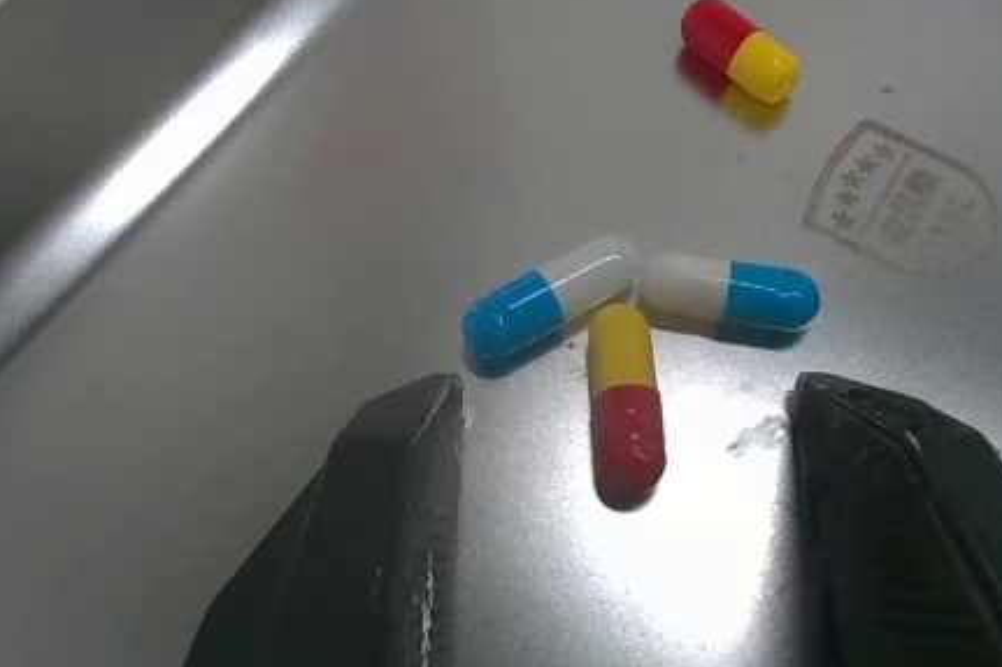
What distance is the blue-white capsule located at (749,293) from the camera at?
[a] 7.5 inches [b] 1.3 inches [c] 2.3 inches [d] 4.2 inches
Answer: [d]
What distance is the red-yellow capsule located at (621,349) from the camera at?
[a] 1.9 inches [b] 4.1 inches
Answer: [b]
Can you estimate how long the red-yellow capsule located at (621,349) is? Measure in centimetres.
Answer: 2.2 centimetres
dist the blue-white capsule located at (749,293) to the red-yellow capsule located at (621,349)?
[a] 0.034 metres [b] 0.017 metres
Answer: [b]
